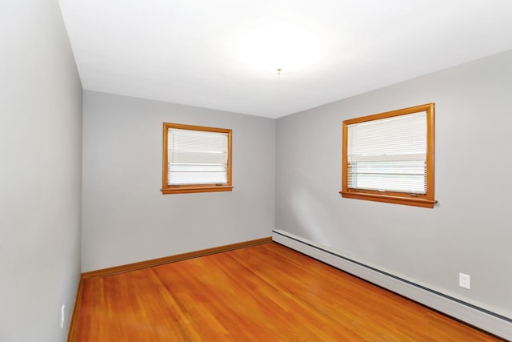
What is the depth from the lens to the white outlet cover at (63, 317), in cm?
172.1
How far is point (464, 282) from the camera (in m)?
2.306
